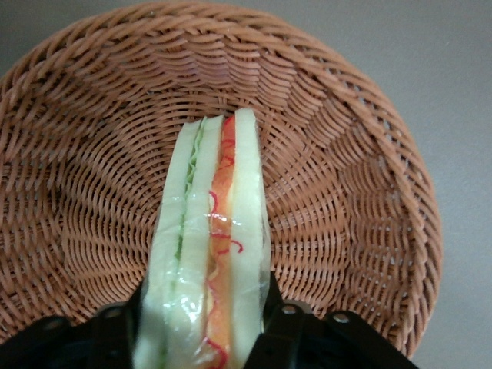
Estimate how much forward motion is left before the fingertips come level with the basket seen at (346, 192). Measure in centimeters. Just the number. 4.0
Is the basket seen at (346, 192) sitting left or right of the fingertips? right
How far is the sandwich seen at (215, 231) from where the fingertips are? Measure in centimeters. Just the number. 4.4
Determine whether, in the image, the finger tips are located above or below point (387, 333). above
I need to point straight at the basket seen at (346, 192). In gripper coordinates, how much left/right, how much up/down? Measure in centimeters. right: 7.7 / up: 4.4
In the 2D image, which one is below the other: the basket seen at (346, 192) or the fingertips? the fingertips
